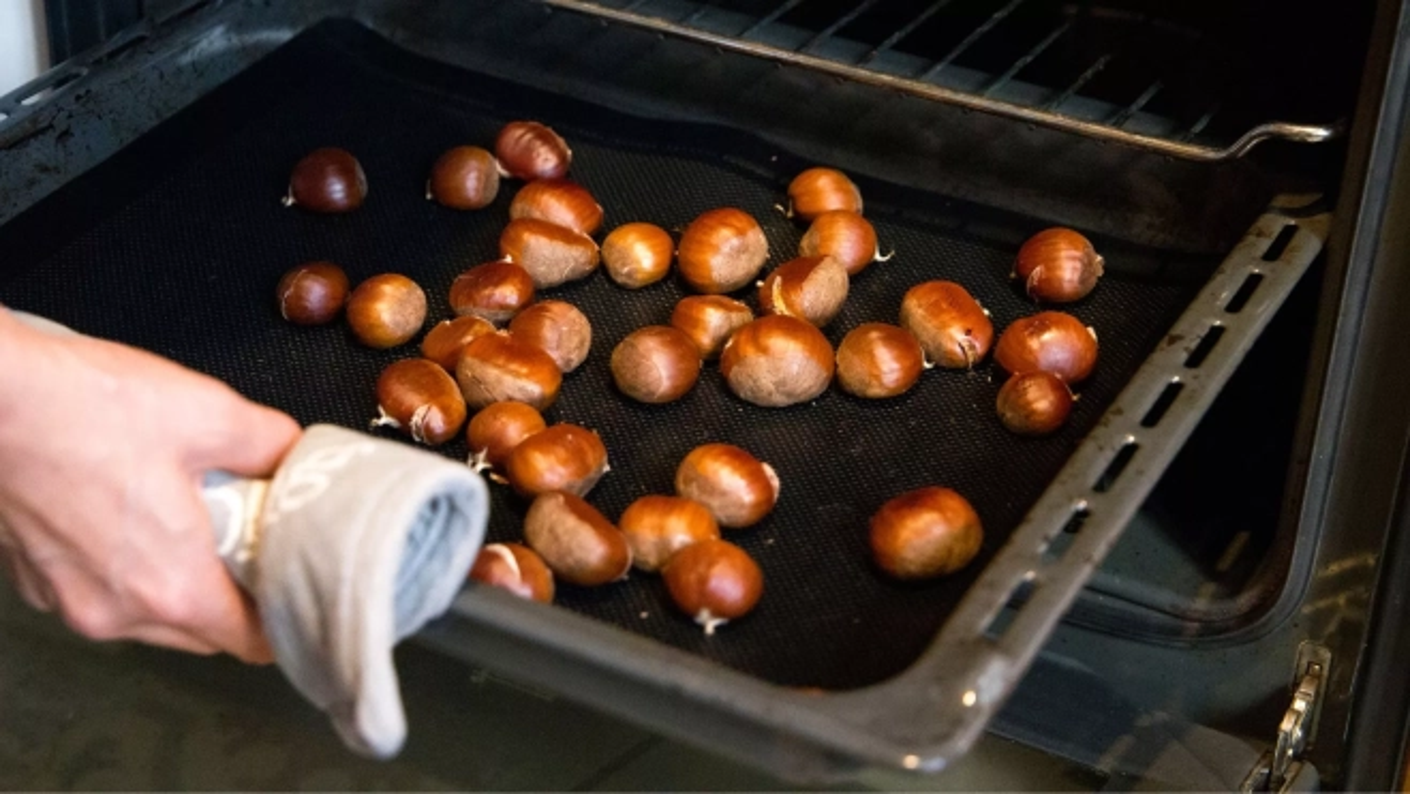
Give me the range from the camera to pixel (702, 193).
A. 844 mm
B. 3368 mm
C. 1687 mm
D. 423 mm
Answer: A. 844 mm
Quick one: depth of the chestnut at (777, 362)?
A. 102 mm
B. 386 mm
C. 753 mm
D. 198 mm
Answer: C. 753 mm
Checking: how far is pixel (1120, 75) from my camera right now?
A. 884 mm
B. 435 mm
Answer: A. 884 mm
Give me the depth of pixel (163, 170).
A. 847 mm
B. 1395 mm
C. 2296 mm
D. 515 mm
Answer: A. 847 mm
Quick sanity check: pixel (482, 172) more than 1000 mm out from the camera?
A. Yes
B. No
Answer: B. No
